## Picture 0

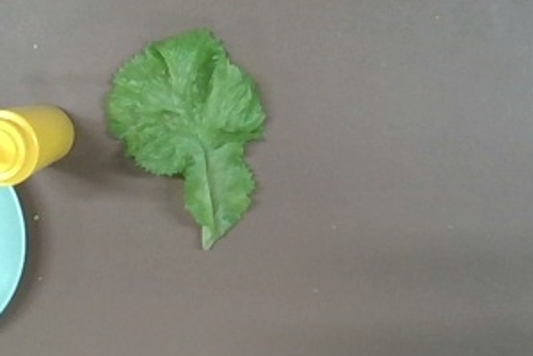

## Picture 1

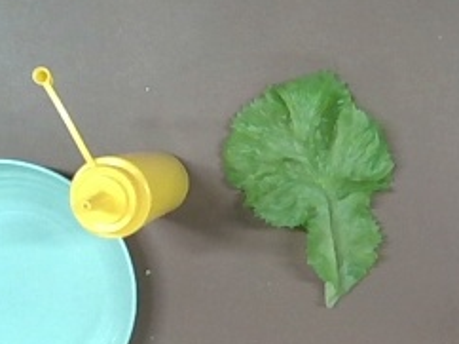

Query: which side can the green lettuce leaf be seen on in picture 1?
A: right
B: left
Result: A
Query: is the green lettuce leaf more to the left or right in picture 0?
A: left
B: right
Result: A
